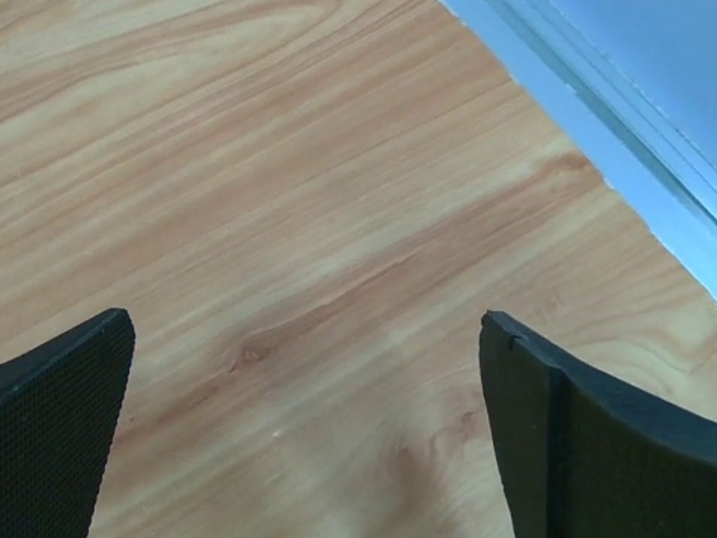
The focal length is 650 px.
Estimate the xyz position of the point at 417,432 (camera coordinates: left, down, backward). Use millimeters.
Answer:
(-18, 50, -203)

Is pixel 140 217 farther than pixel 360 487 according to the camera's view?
Yes

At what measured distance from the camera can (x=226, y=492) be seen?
0.189m

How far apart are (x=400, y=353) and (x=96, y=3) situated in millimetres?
181

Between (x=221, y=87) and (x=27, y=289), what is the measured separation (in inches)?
3.95

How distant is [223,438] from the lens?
0.194 m

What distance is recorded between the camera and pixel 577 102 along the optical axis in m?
0.272

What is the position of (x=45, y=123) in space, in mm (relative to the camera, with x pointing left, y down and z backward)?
(113, -52, -226)

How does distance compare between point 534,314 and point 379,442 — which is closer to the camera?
point 379,442

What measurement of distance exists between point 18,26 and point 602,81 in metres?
0.245

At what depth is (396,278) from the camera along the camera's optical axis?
0.725ft

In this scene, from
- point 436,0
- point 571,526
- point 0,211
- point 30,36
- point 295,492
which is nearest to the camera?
point 571,526

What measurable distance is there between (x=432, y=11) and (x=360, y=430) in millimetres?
174

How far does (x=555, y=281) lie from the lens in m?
0.228

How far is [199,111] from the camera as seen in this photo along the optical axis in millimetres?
236

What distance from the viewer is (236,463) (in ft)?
0.631

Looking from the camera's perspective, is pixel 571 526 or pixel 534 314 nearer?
pixel 571 526

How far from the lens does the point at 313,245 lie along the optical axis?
0.222 metres

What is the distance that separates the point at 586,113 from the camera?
27.0 cm

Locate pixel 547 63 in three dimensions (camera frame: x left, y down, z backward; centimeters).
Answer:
(-8.1, -8.8, -27.8)

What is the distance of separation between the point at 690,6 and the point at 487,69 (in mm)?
100

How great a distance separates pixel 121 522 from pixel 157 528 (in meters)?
0.010

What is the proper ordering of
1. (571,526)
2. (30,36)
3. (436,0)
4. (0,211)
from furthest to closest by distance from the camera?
1. (436,0)
2. (30,36)
3. (0,211)
4. (571,526)
